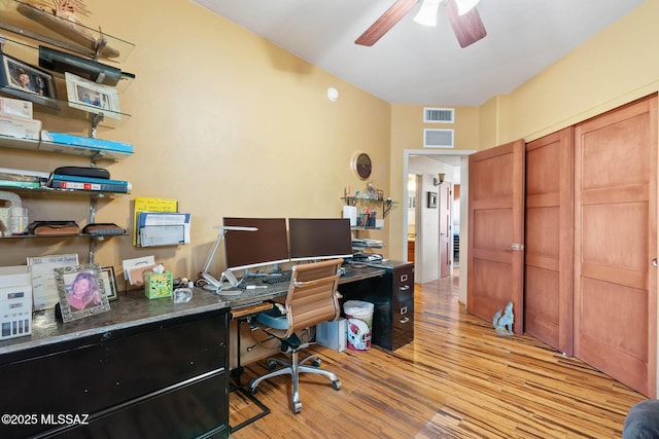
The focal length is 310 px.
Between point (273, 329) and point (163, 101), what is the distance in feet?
5.52

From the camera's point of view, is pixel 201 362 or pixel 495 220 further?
pixel 495 220

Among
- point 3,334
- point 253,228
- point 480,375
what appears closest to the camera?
point 3,334

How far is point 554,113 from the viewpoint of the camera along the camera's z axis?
294 centimetres

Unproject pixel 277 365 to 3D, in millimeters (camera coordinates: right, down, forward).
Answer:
(-430, 1209, 2543)

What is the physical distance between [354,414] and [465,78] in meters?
3.32

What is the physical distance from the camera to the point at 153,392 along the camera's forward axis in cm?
140

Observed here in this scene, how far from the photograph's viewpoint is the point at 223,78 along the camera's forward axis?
2.34 meters

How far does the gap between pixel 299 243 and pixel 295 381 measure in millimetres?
1041

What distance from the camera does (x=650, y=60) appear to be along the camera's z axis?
2104 millimetres

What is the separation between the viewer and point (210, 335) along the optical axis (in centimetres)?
159

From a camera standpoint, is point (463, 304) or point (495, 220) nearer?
point (495, 220)

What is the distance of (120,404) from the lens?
131 cm

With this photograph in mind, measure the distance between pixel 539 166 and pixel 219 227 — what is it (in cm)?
314

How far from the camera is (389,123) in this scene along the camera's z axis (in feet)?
13.2

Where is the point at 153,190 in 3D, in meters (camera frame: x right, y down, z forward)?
(-1.14, -0.19, 2.00)

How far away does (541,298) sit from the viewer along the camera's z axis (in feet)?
10.2

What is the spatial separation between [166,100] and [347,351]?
2.48 metres

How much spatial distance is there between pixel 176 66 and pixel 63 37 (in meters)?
0.60

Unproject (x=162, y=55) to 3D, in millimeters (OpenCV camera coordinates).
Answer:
(-1102, -1085, 2025)

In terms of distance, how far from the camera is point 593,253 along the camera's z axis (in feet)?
8.34

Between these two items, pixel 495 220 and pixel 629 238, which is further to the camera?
pixel 495 220

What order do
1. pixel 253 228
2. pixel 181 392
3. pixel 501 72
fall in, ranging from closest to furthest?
pixel 181 392, pixel 253 228, pixel 501 72
